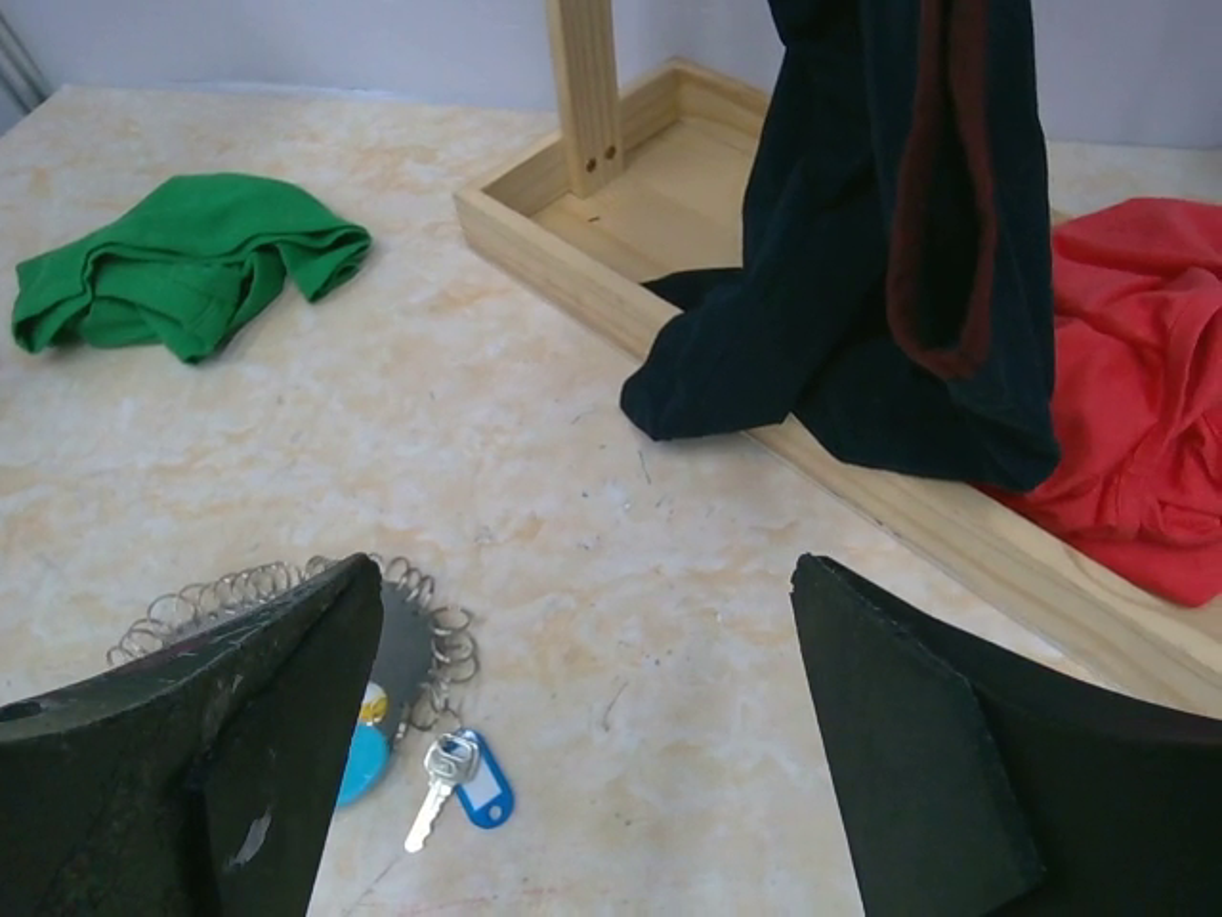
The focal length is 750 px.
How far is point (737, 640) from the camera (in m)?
0.377
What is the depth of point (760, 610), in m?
0.386
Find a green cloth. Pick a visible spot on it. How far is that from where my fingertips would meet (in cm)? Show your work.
Where the fingertips would meet: pixel (591, 566), depth ≈ 14.9 cm
Green cloth: pixel (197, 258), depth ≈ 53.6 cm
Forward = object depth − fingertip depth = 53.6 − 14.9 = 38.7 cm
Right of the fingertips ≈ -29.5 cm
Down from the fingertips ≈ -16.9 cm
Total distance = √(forward² + right² + down²) = √(38.7² + (-29.5)² + (-16.9)²) = 51.5 cm
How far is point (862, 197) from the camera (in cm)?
39.9
